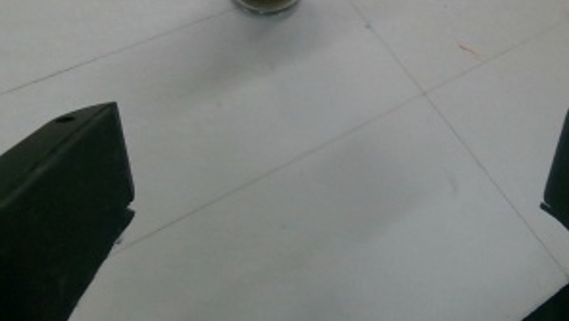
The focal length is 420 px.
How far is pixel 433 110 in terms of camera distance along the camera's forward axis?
20.2 centimetres

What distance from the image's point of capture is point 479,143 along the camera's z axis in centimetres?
19.6

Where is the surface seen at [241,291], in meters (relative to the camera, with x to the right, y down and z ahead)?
(-0.016, 0.050, 0.162)

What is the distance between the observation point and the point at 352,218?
0.581 ft

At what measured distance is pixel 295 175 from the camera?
184 mm

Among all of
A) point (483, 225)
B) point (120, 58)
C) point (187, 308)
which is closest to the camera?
point (187, 308)

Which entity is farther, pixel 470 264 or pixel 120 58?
pixel 120 58

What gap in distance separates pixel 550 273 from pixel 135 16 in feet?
0.756

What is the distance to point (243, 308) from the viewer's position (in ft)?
0.522

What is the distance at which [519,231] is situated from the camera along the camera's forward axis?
0.178 meters

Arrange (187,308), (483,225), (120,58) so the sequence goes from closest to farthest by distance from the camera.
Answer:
(187,308) → (483,225) → (120,58)

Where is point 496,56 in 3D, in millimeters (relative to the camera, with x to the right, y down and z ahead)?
(116, -57, 218)

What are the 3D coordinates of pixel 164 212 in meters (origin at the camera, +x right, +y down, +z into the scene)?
(-0.049, 0.021, 0.173)

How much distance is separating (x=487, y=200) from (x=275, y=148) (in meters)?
0.099

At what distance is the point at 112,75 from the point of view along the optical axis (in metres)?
0.199

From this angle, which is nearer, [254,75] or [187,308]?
[187,308]

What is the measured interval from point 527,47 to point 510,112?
0.158 ft

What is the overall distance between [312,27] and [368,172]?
8.6cm

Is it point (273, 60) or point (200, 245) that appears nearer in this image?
point (200, 245)

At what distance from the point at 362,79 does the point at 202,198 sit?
0.320 ft

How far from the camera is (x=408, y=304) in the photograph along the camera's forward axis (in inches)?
6.41

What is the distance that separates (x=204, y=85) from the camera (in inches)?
7.88

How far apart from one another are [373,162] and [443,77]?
6.4 centimetres
